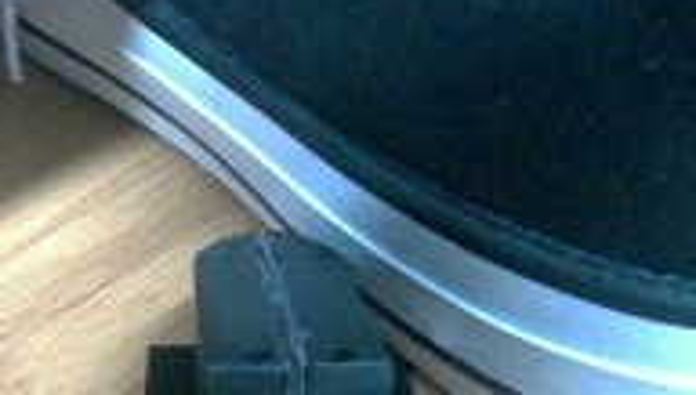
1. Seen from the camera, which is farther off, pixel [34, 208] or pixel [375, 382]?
Pixel [34, 208]
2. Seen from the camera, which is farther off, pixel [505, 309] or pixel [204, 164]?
Pixel [204, 164]
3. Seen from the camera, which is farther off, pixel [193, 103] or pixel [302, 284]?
Pixel [193, 103]
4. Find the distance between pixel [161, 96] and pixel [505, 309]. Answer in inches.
2.7 inches
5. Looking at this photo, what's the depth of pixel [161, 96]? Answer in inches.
5.0 inches
